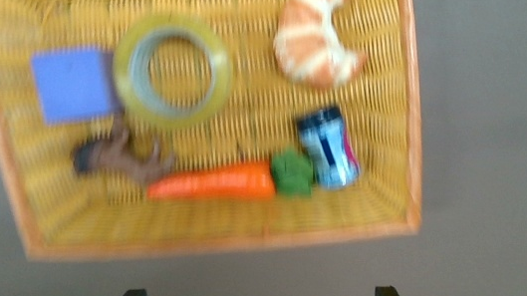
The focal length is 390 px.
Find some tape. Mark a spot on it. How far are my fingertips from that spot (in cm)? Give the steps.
Where the fingertips would meet: at (262, 293), depth: about 16.4 cm
Tape: at (140, 41), depth: about 36.1 cm
Ahead = object depth - fingertip depth = 36.1 - 16.4 = 19.7 cm
Right of the fingertips: about -12.8 cm
Down from the fingertips: about -16.5 cm
Distance = sqrt(ahead^2 + right^2 + down^2) = sqrt(19.7^2 + (-12.8)^2 + (-16.5)^2) = 28.7 cm
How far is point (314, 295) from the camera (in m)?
0.452
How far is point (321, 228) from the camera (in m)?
0.388
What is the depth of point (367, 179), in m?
0.431
